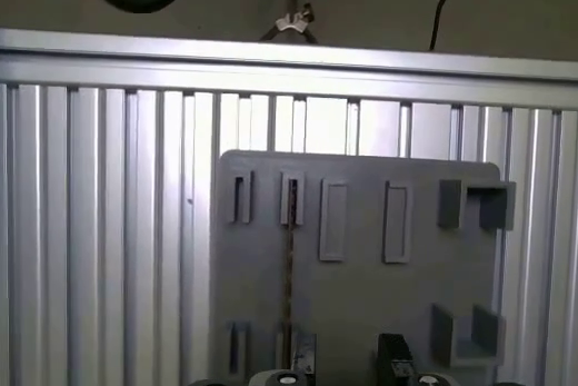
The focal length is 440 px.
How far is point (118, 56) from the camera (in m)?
0.305
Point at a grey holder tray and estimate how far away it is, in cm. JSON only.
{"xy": [396, 234], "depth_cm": 31.5}
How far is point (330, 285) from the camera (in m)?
0.319
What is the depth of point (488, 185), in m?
0.290
